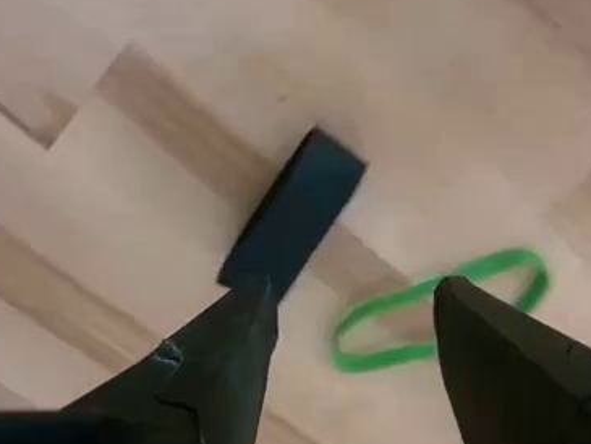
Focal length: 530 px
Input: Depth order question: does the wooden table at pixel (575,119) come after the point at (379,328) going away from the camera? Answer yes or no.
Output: No.
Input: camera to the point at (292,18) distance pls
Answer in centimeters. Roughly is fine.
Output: Approx. 14 centimetres.
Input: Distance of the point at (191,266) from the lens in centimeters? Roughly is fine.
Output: Approx. 17 centimetres.
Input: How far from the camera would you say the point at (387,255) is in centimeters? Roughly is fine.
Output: Approx. 17 centimetres.
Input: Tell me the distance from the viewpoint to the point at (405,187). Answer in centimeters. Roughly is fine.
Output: Approx. 16 centimetres.
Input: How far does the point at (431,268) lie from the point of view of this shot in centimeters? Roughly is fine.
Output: Approx. 17 centimetres.
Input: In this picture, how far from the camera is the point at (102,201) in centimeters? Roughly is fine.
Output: Approx. 17 centimetres.
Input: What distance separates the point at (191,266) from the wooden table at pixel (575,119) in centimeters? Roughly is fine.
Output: Approx. 13 centimetres.
